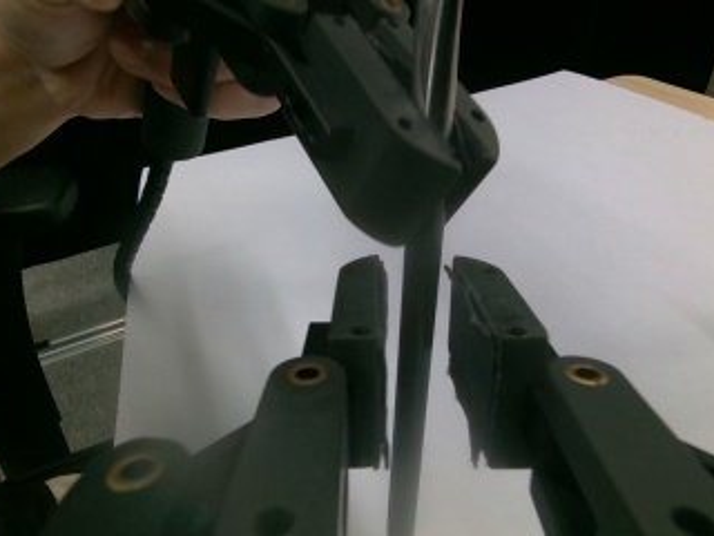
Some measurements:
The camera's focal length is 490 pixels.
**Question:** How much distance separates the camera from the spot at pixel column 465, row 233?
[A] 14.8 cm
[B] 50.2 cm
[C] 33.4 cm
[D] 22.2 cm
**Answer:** C

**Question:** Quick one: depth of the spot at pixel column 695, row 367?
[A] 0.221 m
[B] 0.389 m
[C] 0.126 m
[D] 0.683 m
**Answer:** A

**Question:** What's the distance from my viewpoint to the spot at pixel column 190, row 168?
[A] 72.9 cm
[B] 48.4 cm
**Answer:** B

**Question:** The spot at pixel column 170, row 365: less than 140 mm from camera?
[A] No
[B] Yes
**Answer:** A

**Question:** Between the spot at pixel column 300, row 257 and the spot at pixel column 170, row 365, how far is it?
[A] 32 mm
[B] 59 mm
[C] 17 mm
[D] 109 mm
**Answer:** D

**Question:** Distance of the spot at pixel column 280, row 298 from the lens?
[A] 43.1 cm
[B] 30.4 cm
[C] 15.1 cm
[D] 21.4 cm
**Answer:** B

